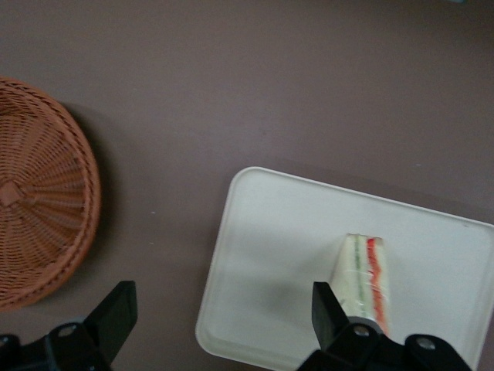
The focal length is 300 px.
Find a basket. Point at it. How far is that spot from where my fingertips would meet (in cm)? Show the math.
Where the fingertips would meet: pixel (226, 285), depth ~ 16.3 cm
Basket: pixel (50, 193), depth ~ 40.4 cm
Forward = object depth - fingertip depth = 40.4 - 16.3 = 24.1 cm
Right of the fingertips ~ -25.8 cm
Down from the fingertips ~ -4.7 cm
Distance = sqrt(forward**2 + right**2 + down**2) = sqrt(24.1**2 + (-25.8)**2 + (-4.7)**2) = 35.6 cm
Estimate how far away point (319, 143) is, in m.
0.40
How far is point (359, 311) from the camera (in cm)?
26.0
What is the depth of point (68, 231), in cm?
40.3
